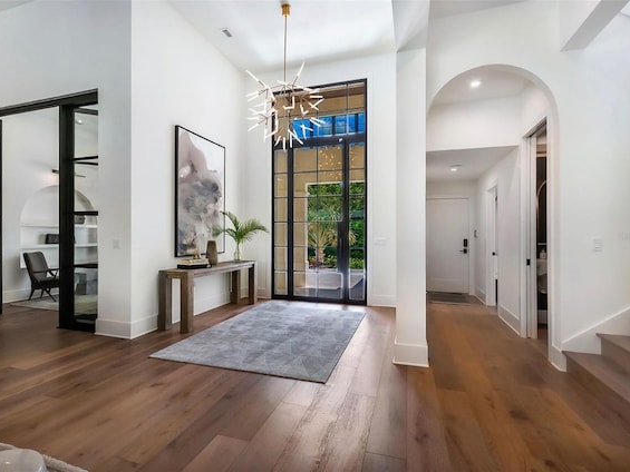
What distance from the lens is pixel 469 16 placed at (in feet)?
10.2

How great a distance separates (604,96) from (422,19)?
5.53ft

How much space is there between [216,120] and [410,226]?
12.6 feet

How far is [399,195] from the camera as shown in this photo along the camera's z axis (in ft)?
10.0

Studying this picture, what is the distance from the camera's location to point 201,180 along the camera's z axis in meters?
4.83

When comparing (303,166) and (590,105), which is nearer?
(590,105)

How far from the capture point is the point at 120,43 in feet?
11.8

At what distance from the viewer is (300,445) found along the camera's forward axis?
1.79m

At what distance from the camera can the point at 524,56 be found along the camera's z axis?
303cm

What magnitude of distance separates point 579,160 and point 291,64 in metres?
4.60

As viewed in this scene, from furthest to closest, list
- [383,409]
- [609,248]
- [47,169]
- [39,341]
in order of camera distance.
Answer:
[47,169] → [39,341] → [609,248] → [383,409]

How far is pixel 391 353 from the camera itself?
3272mm

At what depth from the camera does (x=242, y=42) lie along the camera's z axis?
5.07m

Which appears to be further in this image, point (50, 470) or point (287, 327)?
point (287, 327)

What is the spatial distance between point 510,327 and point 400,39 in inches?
145

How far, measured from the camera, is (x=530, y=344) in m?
3.64

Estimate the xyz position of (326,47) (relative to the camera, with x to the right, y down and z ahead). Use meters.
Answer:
(0.17, -3.05, 5.26)

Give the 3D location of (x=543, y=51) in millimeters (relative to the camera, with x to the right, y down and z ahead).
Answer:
(2024, -1642, 2990)

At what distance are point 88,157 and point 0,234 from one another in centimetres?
211

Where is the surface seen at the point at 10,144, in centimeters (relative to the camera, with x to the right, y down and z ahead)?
(-516, -155, 527)

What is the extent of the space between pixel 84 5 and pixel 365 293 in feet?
18.1

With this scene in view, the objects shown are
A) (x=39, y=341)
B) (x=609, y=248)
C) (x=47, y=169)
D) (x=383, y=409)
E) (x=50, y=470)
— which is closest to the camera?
(x=50, y=470)
